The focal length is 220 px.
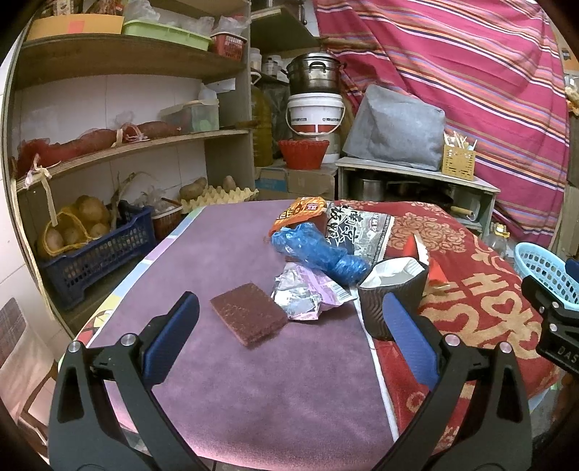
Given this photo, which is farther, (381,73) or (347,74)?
(347,74)

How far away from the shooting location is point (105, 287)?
382 mm

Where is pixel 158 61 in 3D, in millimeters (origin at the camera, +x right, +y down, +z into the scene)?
(-425, -548, 471)

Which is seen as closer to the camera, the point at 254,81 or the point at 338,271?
the point at 338,271

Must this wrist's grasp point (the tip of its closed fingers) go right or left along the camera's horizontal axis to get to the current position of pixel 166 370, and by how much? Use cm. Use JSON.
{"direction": "left", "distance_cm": 4.8}

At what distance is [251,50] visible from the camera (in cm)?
93.0

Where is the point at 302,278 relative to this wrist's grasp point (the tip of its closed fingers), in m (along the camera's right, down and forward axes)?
(0.014, 0.018, 0.116)

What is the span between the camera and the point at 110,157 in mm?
397

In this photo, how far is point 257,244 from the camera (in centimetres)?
40.3

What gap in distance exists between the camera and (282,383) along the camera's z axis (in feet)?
0.543

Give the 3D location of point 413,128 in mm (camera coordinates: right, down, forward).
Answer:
(535, -440, 783)

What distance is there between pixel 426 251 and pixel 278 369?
0.217 meters

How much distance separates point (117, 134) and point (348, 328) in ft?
2.136

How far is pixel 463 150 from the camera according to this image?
2.216 feet

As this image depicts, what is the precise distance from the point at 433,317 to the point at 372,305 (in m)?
0.107

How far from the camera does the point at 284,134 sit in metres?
1.142

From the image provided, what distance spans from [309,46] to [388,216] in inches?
52.23

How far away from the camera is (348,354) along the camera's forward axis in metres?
0.191

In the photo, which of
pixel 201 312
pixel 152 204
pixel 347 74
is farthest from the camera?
pixel 347 74

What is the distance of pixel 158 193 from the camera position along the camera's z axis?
0.627 m

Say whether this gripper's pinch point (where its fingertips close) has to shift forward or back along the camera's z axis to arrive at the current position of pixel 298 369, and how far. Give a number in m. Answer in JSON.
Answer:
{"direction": "forward", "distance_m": 0.049}

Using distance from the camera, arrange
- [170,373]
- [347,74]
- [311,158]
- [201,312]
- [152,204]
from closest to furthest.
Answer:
[170,373]
[201,312]
[152,204]
[311,158]
[347,74]

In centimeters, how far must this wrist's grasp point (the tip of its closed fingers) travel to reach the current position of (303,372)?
10.6

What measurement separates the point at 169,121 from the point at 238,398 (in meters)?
0.814

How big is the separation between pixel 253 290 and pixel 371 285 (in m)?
0.147

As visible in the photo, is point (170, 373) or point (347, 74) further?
point (347, 74)

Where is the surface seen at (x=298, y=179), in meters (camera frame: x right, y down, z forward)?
(0.036, -0.204, 0.877)
